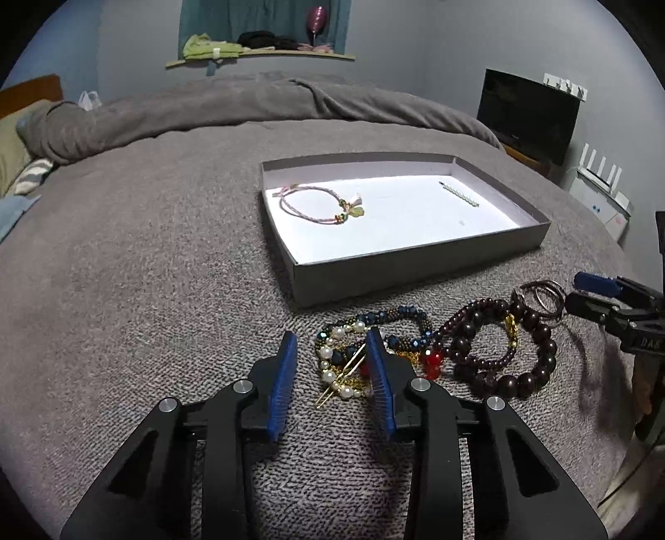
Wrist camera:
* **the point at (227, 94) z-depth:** 55 cm.
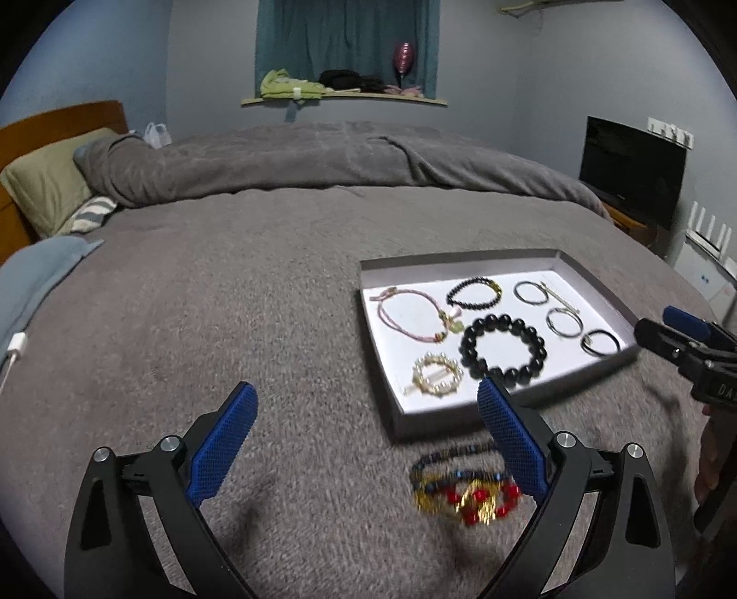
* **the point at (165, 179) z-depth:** 62 cm.
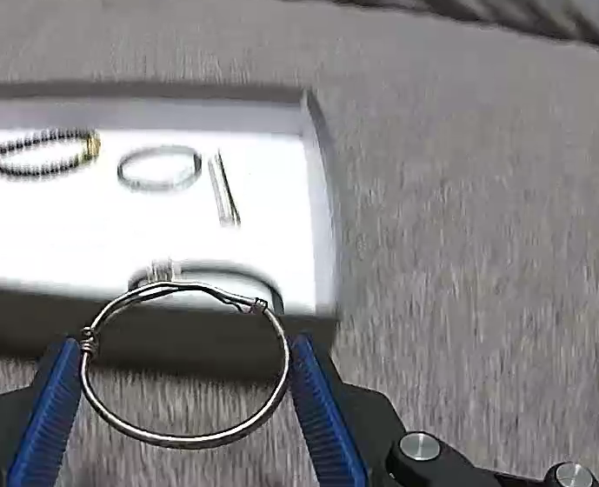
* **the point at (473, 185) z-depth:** 31 cm.
